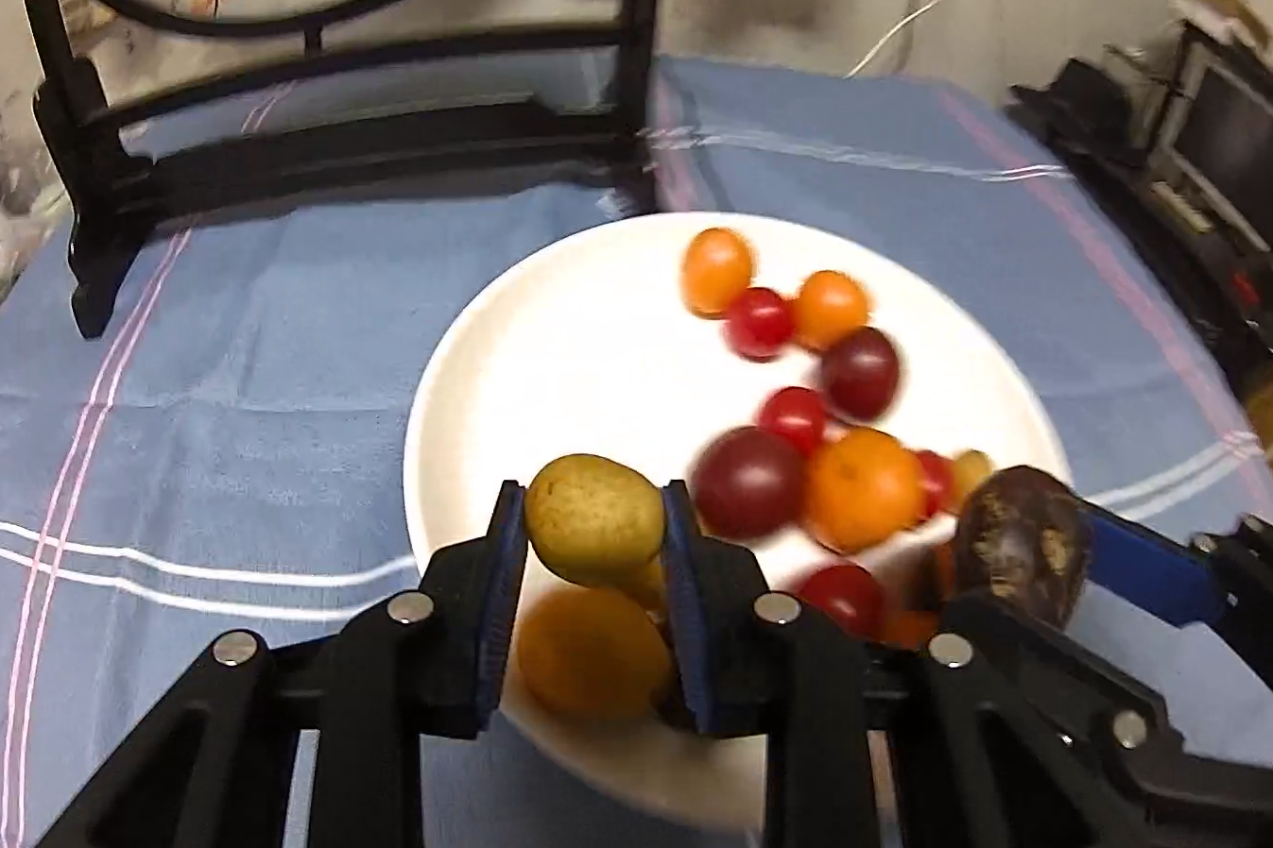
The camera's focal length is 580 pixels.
To grab the yellow fruit @ (x=591, y=512) from the side while staying clear of the dark fruit @ (x=859, y=367), approach from its right or left side, camera's view?
A) right
B) left
B

Someone sharing the camera's viewpoint is told to glance toward the dark fruit @ (x=859, y=367). With 12 o'clock straight ahead, should they glance nearer 9 o'clock or 3 o'clock?
A) 3 o'clock
B) 9 o'clock
A

If the dark fruit @ (x=859, y=367) is ranked as more distant from the camera than the yellow fruit @ (x=591, y=512), is that ranking correct or wrong?
A) wrong
B) correct
B

Reading the picture as a north-up map, is the dark fruit @ (x=859, y=367) further south than the yellow fruit @ (x=591, y=512)?
A) yes
B) no
B

